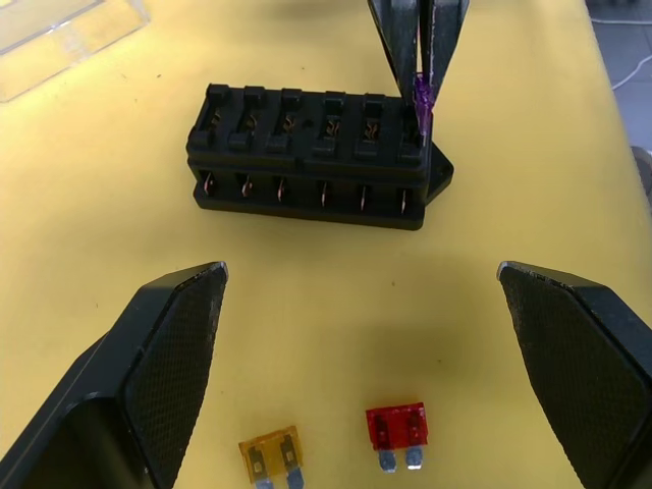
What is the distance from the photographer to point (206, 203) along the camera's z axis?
161 millimetres

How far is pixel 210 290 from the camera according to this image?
0.296 ft

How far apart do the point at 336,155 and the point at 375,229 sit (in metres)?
0.034

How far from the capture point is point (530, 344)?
3.48 inches

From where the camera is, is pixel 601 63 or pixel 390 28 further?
pixel 601 63

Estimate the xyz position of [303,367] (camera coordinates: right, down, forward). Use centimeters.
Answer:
(-0.8, 4.3, 13.6)

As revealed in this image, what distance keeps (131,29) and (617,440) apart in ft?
0.855

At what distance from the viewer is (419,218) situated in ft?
0.490

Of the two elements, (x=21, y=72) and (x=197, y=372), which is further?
(x=21, y=72)

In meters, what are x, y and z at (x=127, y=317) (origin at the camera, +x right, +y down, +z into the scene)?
(-0.034, 0.013, 0.068)

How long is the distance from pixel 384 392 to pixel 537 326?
60 millimetres

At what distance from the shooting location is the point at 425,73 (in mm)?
129

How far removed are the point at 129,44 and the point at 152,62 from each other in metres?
0.021

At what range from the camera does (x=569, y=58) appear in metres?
0.195

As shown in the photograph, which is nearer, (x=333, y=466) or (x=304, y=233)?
(x=333, y=466)

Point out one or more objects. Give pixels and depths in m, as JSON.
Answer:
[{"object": "amber fuse", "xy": [270, 452], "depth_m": 0.123}, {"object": "red fuse", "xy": [396, 424], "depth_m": 0.123}]

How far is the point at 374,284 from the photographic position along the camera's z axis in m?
0.148

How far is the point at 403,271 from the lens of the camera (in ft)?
0.491
